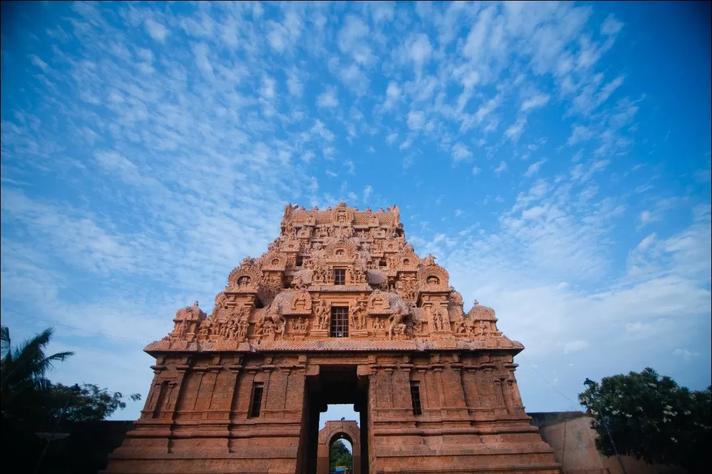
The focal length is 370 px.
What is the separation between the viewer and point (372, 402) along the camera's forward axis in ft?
61.0

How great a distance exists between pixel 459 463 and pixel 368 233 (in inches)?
851

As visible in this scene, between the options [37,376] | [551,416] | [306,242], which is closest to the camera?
[37,376]

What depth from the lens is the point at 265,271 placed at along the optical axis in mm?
26906

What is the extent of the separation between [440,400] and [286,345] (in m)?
8.50

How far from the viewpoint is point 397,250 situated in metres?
30.6

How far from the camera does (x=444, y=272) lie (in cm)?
2372

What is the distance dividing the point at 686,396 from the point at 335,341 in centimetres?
1754

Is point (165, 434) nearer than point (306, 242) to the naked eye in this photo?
Yes

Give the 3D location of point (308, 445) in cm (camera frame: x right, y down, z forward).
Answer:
(-285, 1241, 2195)

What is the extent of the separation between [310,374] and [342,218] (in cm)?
1914

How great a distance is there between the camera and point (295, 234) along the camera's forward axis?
34.2m

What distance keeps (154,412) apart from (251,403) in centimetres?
472

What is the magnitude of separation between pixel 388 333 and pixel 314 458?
10.2 m

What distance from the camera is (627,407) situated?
61.3 ft

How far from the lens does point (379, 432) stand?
1759 centimetres

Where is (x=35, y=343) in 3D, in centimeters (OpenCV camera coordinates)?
(-1527, 505, 1755)

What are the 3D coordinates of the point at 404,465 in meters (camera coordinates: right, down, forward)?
(2.20, 10.34, 16.70)

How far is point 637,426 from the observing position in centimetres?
1803

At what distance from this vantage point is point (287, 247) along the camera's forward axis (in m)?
30.7

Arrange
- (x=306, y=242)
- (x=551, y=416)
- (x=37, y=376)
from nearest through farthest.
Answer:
(x=37, y=376)
(x=551, y=416)
(x=306, y=242)

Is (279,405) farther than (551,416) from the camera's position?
No
